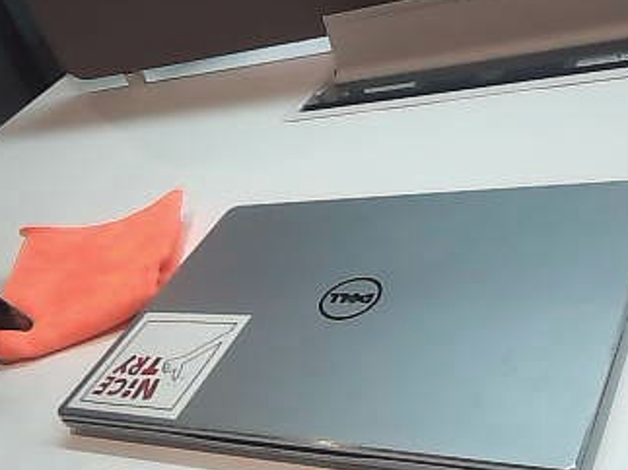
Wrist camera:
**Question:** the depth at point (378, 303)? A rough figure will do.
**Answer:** Roughly 0.52 m.

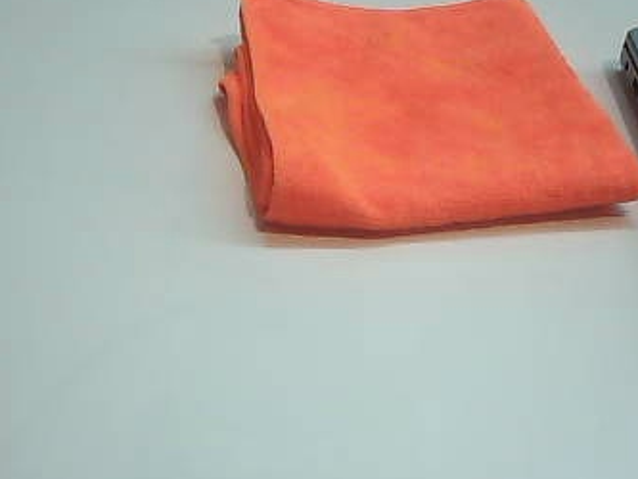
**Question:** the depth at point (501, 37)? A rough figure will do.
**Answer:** Roughly 0.42 m.

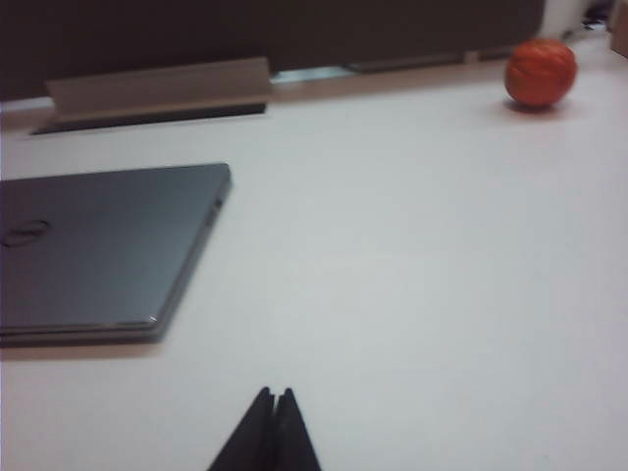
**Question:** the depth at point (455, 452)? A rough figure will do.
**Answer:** Roughly 0.22 m.

